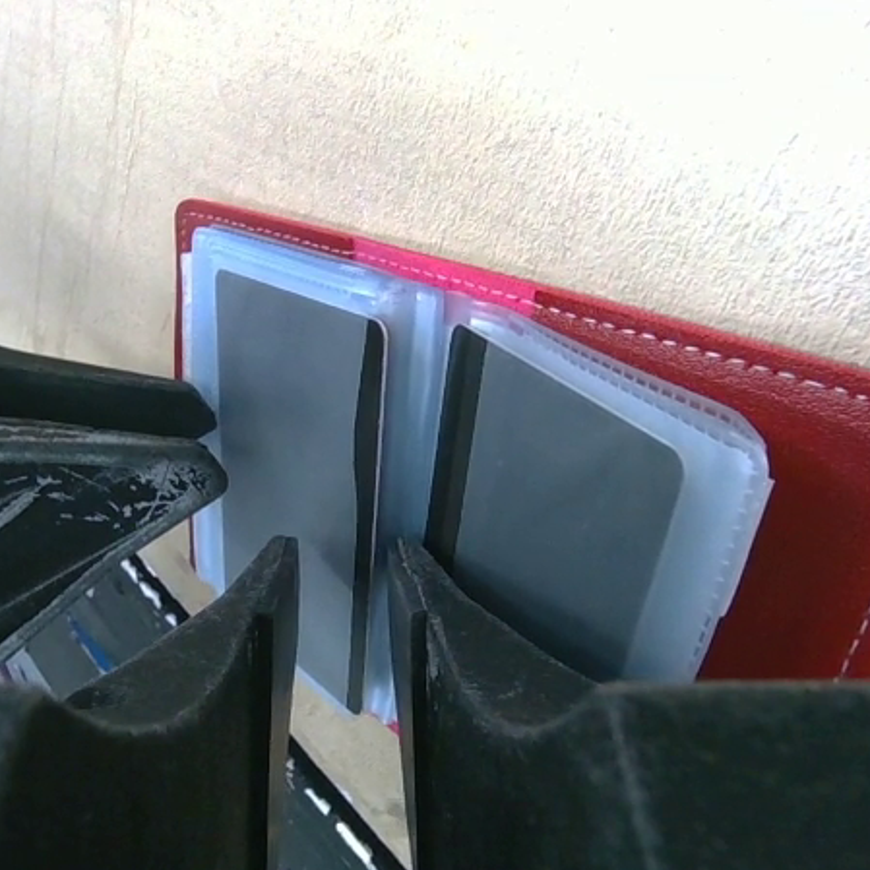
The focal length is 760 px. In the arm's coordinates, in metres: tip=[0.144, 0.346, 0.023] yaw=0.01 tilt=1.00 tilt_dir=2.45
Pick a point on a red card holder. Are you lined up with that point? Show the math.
Red card holder: pixel (861, 518)
Spot straight below the gripper: (352, 549)
Offset right in the picture: about 0.081 m
Offset up in the picture: about 0.028 m
Picture right, in the arm's axes = (cos(yaw), sin(yaw)) = (cos(0.01), sin(0.01)) = (1.000, 0.010)
Picture up, in the arm's axes = (-sin(yaw), cos(yaw)) = (-0.010, 1.000)
Move = offset right * picture right + offset up * picture up = 0.081 * (1.000, 0.010) + 0.028 * (-0.010, 1.000) = (0.081, 0.029) m
Goal = tip + move = (0.144, 0.346) + (0.081, 0.029) = (0.225, 0.375) m
Distance to move = sqrt(0.081^2 + 0.029^2) = 0.086 m
Lined up (within 0.02 m)? 0.086 >= 0.02, so no
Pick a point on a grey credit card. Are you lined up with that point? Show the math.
Grey credit card: pixel (555, 495)
Spot straight below the gripper: (352, 549)
Offset right in the picture: about 0.046 m
Offset up in the picture: about 0.025 m
Picture right, in the arm's axes = (cos(yaw), sin(yaw)) = (cos(0.01), sin(0.01)) = (1.000, 0.010)
Picture up, in the arm's axes = (-sin(yaw), cos(yaw)) = (-0.010, 1.000)
Move = offset right * picture right + offset up * picture up = 0.046 * (1.000, 0.010) + 0.025 * (-0.010, 1.000) = (0.046, 0.025) m
Goal = tip + move = (0.144, 0.346) + (0.046, 0.025) = (0.190, 0.371) m
Distance to move = sqrt(0.046^2 + 0.025^2) = 0.052 m
Lined up (within 0.02 m)? 0.052 >= 0.02, so no
